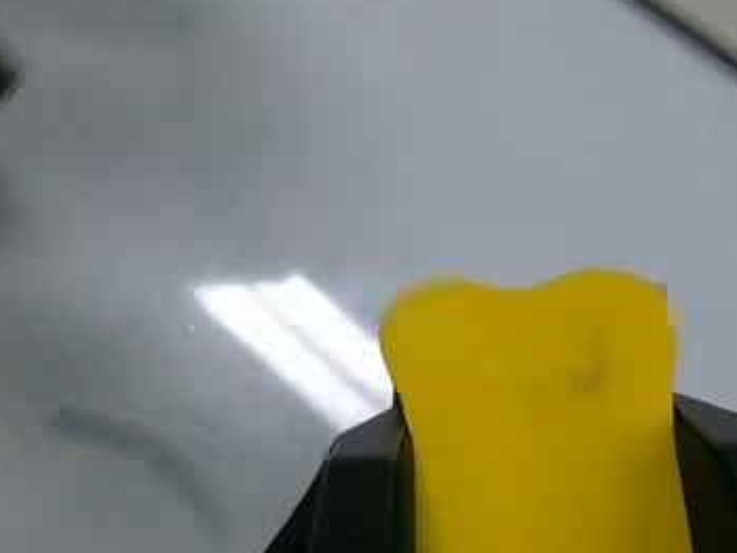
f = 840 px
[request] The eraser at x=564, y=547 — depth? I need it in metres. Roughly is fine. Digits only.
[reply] 0.08
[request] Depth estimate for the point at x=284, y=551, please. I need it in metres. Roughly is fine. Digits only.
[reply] 0.07
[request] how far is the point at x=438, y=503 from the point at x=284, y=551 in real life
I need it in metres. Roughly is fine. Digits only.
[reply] 0.02
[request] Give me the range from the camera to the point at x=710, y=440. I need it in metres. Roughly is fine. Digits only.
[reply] 0.08
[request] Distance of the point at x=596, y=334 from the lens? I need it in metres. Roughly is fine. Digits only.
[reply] 0.10
